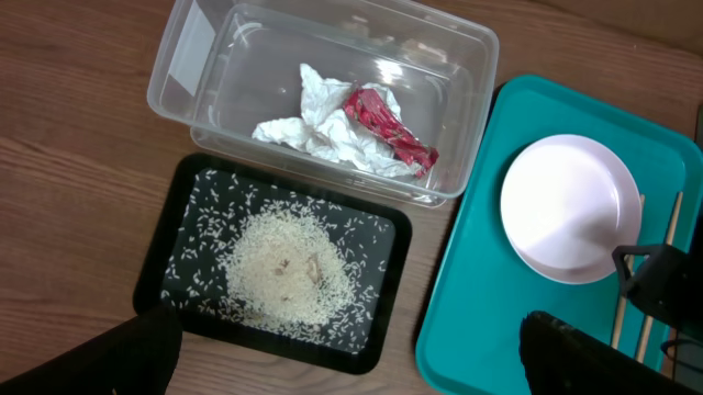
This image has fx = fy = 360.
Query: The black tray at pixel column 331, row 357, left or right of the fingertips, and how much, in inches?
Result: left 1.0
Query: The black tray — how far ahead of the fingertips along the approach axis, in inches?
Result: 8.8
